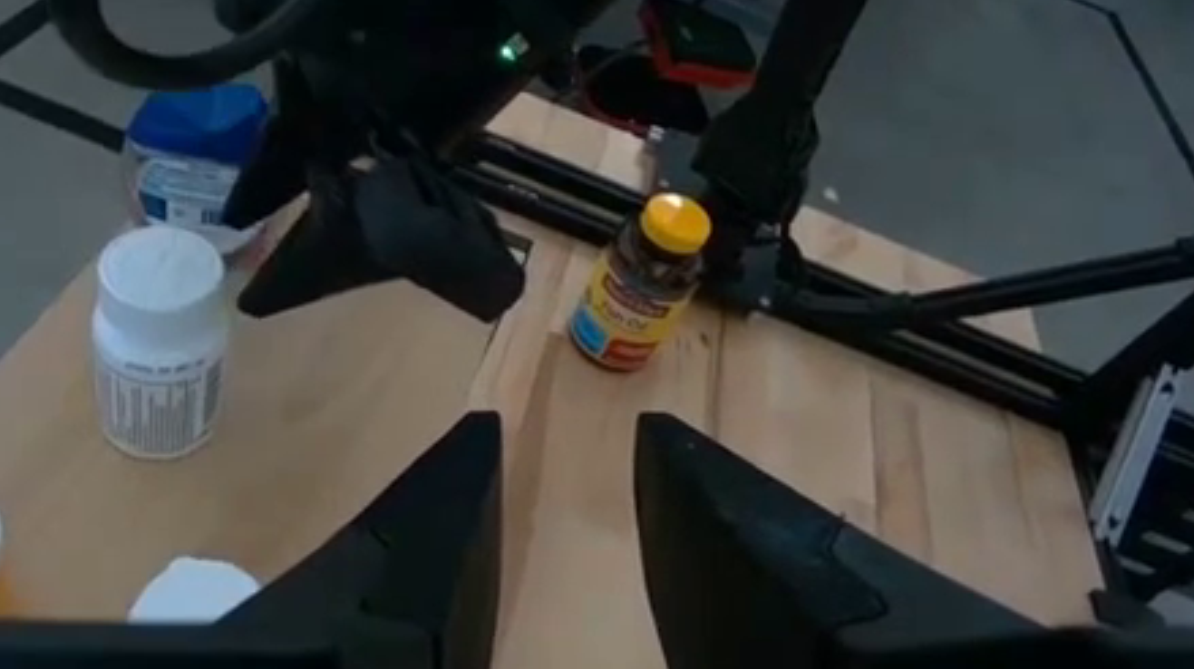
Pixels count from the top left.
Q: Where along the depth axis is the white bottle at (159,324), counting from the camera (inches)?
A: 12.7 inches
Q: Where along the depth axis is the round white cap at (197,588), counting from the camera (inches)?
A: 10.1 inches
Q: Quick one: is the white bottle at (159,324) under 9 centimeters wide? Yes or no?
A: Yes
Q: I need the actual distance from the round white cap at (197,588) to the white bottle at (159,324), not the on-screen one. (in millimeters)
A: 107 millimeters
